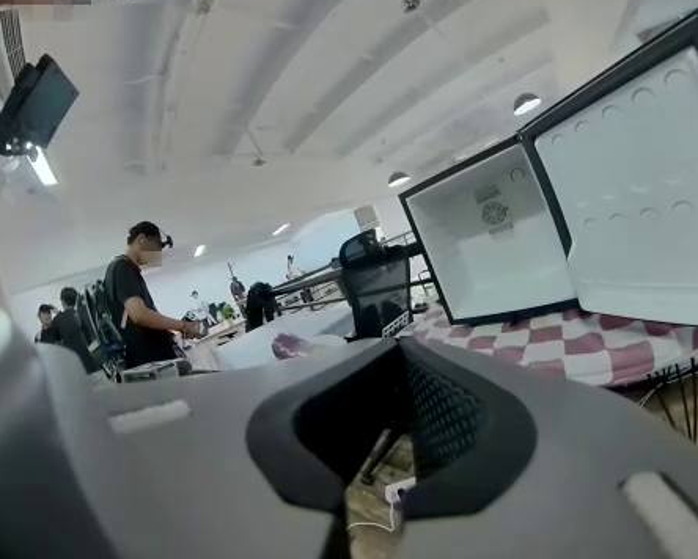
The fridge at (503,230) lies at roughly 71.3 centimetres from the camera.
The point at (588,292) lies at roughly 35.6 centimetres from the camera.
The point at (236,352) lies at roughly 172.9 centimetres from the camera.
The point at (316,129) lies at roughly 408.5 centimetres from the camera.
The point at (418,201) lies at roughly 72.4 centimetres from the camera.
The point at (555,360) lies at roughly 39.5 centimetres from the camera.
